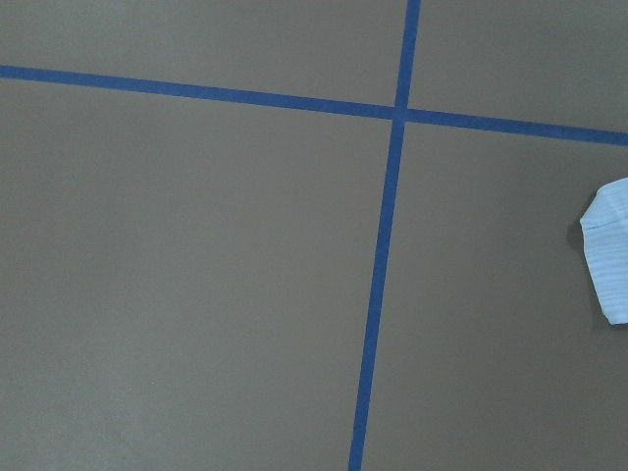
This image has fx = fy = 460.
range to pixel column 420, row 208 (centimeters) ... 35
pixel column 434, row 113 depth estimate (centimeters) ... 35
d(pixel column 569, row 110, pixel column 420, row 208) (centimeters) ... 13
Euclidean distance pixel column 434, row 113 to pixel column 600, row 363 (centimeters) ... 23
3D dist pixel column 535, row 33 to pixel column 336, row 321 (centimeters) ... 27
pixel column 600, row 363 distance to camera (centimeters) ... 34
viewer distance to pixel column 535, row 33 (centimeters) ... 34
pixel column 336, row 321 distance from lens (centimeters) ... 35
